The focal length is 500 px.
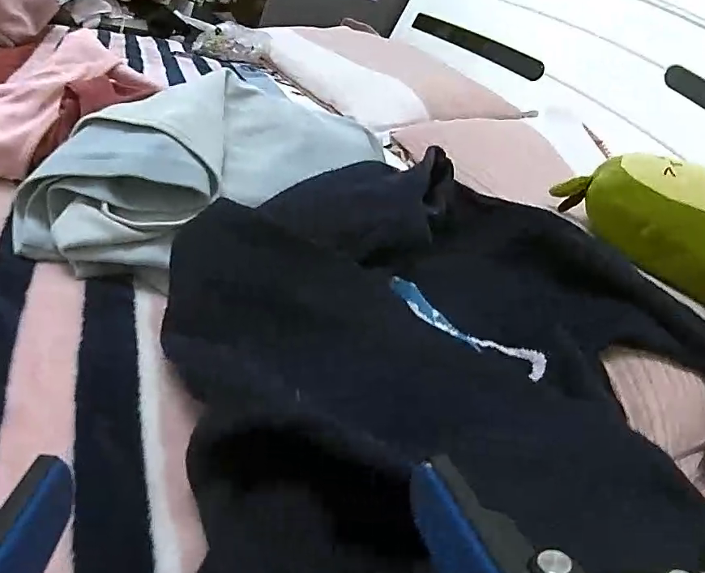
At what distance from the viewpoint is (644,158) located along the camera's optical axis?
0.55 m

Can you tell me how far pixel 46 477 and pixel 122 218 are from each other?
21.9cm

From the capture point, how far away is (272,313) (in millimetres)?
248

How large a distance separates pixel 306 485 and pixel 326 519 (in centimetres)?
1.6

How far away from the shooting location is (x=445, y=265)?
43.4 cm

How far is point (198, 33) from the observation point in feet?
3.63

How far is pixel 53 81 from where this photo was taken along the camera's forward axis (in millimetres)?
317

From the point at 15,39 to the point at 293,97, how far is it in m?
0.54

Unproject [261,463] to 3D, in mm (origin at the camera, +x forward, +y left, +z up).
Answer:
(181, 34, -68)

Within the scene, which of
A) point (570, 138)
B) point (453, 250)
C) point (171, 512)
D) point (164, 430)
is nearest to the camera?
point (171, 512)

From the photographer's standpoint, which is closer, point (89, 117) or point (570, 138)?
point (89, 117)

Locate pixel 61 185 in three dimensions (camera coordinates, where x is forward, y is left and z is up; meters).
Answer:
(0.270, 0.179, 0.068)

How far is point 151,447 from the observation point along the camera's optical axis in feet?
0.66

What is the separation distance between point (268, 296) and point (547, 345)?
0.26 m

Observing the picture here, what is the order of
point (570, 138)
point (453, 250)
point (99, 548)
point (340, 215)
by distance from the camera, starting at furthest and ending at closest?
point (570, 138) > point (453, 250) > point (340, 215) > point (99, 548)

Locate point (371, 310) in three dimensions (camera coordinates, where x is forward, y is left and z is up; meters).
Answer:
(0.272, -0.010, -0.013)

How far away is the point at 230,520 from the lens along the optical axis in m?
0.17

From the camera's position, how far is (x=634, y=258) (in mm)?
542

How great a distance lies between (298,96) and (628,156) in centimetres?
61.3

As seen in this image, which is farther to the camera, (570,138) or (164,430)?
(570,138)

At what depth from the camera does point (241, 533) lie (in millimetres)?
167

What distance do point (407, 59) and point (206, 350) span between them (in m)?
1.03

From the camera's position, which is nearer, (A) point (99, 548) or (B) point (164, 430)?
(A) point (99, 548)
